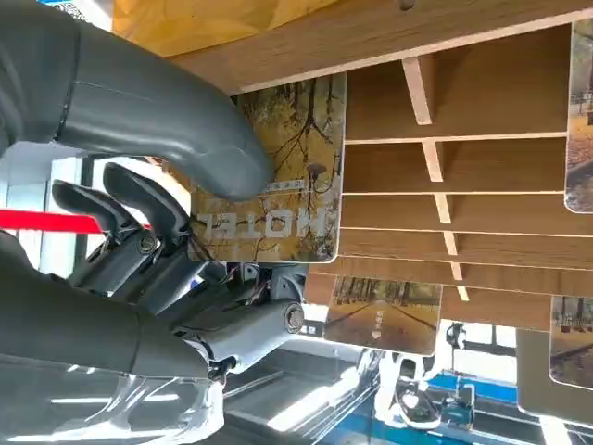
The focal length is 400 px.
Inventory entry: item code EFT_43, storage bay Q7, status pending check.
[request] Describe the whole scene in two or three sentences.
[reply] A dark robotic hand holds a printed card with an autumn tree scene and upside-down lettering. Beside it is a brown wooden structure with rows of thin dividers, and more picture cards are visible nearby. The background is a bright indoor space with reflective surfaces and white and blue equipment.
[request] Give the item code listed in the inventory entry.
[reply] EFT_43
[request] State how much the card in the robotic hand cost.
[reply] The card's price can't be told from the photo.
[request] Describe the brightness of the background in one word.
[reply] Bright
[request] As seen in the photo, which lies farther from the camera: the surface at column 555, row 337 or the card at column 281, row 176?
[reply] the surface at column 555, row 337
